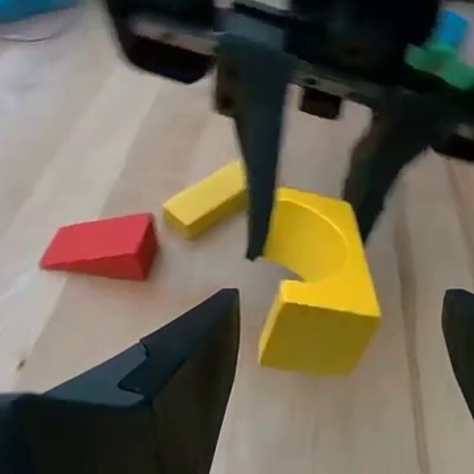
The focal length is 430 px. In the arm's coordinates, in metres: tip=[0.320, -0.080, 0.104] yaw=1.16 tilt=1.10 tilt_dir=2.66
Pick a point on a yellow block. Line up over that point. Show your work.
Yellow block: pixel (321, 323)
Spot straight below the gripper: (329, 347)
Gap right in the image ≈ -0.003 m
Gap up in the image ≈ 0.004 m
Image right, in the arm's axes = (cos(yaw), sin(yaw)) = (cos(1.16), sin(1.16)) = (0.399, 0.917)
Image up, in the arm's axes = (-sin(yaw), cos(yaw)) = (-0.917, 0.399)
Move = gap right × image right + gap up × image up = -0.003 × (0.399, 0.917) + 0.004 × (-0.917, 0.399) = (-0.005, -0.001) m
New position = tip + move = (0.320, -0.080) + (-0.005, -0.001) = (0.315, -0.081) m
Distance to move = √((-0.005)² + (-0.001)²) = 0.005 m
Lined up to begin with (within 0.02 m)? 0.005 < 0.02, so yes
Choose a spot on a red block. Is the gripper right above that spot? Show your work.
Red block: pixel (105, 248)
Spot straight below the gripper: (329, 347)
Gap right in the image ≈ -0.103 m
Gap up in the image ≈ 0.091 m
Image right, in the arm's axes = (cos(yaw), sin(yaw)) = (cos(1.16), sin(1.16)) = (0.399, 0.917)
Image up, in the arm's axes = (-sin(yaw), cos(yaw)) = (-0.917, 0.399)
Move = gap right × image right + gap up × image up = -0.103 × (0.399, 0.917) + 0.091 × (-0.917, 0.399) = (-0.125, -0.058) m
New position = tip + move = (0.320, -0.080) + (-0.125, -0.058) = (0.195, -0.138) m
Distance to move = √((-0.125)² + (-0.058)²) = 0.138 m
Lined up (within 0.02 m)? 0.138 ≥ 0.02, so no
